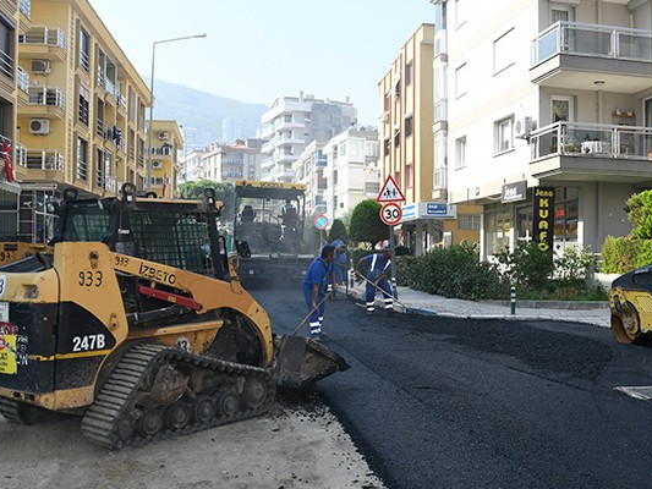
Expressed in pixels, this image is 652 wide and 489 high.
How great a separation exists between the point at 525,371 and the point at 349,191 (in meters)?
61.6

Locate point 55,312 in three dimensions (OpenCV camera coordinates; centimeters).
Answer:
(-195, 49, 491)

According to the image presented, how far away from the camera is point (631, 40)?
65.2ft

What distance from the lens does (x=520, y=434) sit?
5.39 metres

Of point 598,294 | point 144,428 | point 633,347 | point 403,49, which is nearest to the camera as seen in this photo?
point 144,428

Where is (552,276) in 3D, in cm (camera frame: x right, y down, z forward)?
(597, 86, 1753)

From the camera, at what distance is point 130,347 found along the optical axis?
5.46 m

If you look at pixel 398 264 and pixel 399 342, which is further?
pixel 398 264

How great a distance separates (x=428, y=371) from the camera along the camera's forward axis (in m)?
8.12

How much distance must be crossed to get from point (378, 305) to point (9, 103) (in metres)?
16.2

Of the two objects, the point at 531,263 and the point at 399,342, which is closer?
the point at 399,342

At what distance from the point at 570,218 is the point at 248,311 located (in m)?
17.1

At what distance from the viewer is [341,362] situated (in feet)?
23.2

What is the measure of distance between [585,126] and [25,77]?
23648 mm

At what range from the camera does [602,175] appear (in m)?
19.2

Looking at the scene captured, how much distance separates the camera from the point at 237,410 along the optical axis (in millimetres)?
5941

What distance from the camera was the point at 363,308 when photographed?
1650cm

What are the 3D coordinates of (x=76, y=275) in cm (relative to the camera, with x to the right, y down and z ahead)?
(-182, 23, 496)

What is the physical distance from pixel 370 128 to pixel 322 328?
67666mm

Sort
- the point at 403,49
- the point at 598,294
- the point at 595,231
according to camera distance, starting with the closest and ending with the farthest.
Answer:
the point at 598,294 < the point at 595,231 < the point at 403,49

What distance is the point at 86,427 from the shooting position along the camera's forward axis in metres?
5.02

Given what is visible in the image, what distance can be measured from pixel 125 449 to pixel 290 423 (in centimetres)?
145

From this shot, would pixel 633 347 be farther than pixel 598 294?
No
